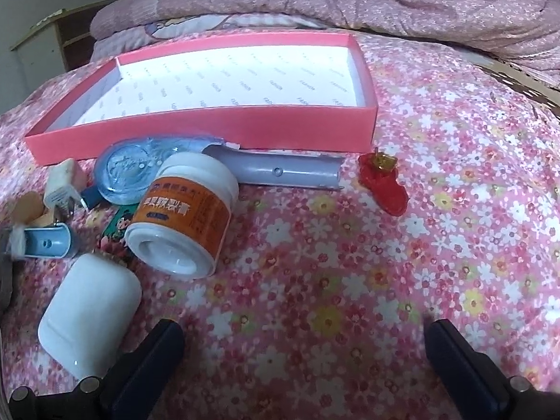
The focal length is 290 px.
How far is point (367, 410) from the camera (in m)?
0.091
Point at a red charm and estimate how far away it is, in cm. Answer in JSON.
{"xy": [383, 181], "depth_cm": 15.0}
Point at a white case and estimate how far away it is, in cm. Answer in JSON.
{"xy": [89, 309], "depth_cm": 9.2}
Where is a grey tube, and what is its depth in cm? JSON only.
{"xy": [291, 169], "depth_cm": 14.7}
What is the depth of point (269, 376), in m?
0.099
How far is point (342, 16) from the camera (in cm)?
54.4
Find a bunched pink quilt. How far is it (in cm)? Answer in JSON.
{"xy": [376, 1], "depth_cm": 49.8}
